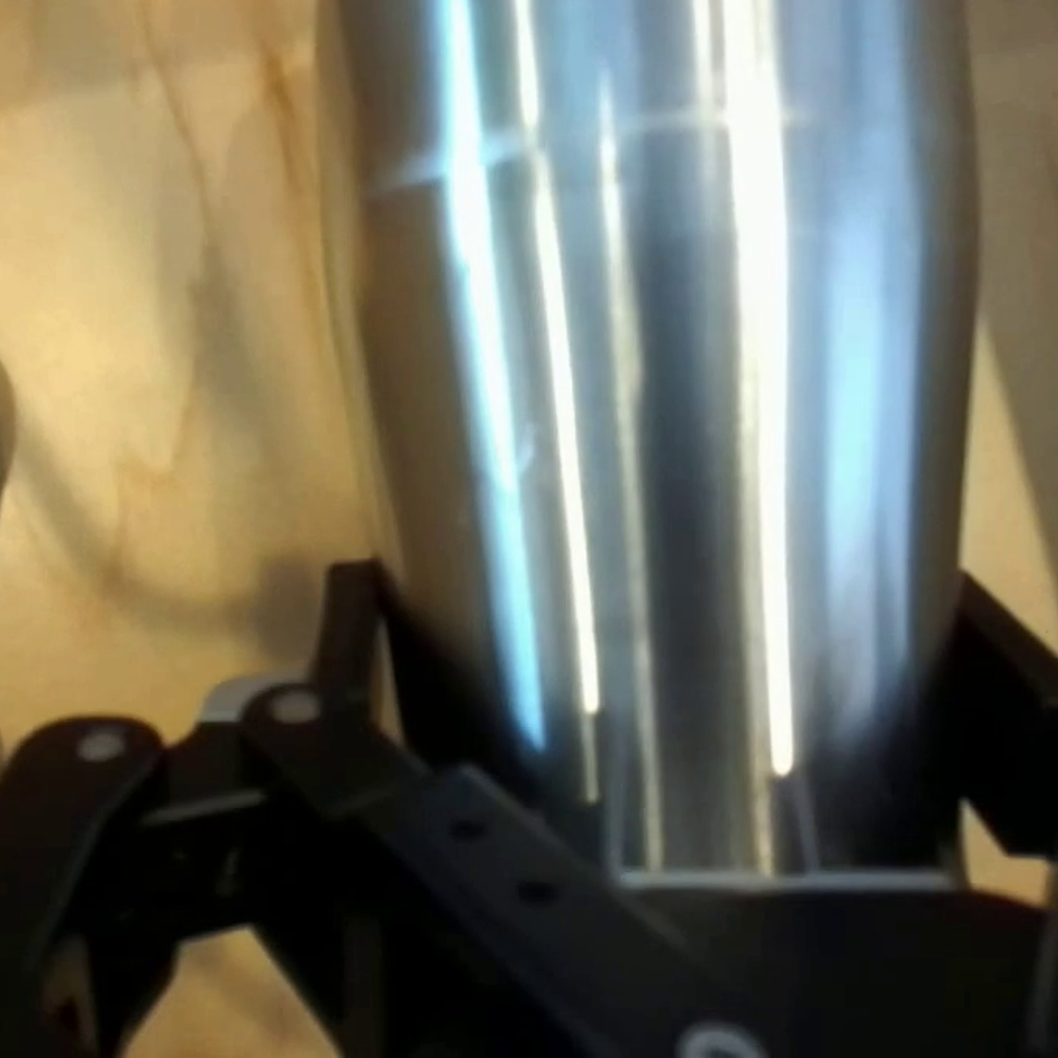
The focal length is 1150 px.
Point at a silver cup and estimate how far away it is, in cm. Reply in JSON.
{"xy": [652, 149], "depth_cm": 12.1}
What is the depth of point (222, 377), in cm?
19.1
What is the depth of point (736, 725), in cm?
13.1
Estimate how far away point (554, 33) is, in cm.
12.2
